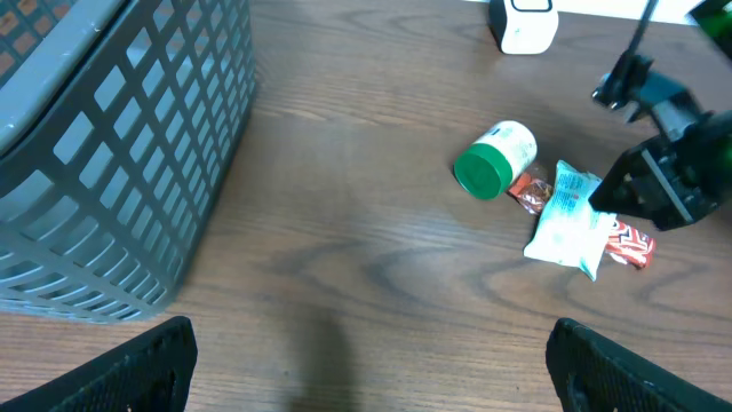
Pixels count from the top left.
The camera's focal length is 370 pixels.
How much farther off is the spot at pixel (698,380) than the spot at pixel (39,210), in cm? Use a full sentence.
Answer: The depth offset of the spot at pixel (698,380) relative to the spot at pixel (39,210) is 20.5 centimetres.
How far does the camera sit from the spot at pixel (381,331), in cm? Use a full sentence.
Answer: The range from the camera to the spot at pixel (381,331) is 37.7 centimetres.
Estimate the depth separation of the spot at pixel (480,232) relative to the spot at pixel (87,296). Report lengths in cm. Use a full sentence.
Answer: Taking the spot at pixel (87,296) as the reference, the spot at pixel (480,232) is farther away by 19.0 centimetres.
What's the distance from my viewpoint to the spot at pixel (358,260), in cm? Use a full sentence.
Answer: Along the camera's viewing axis, the spot at pixel (358,260) is 41.4 centimetres out.
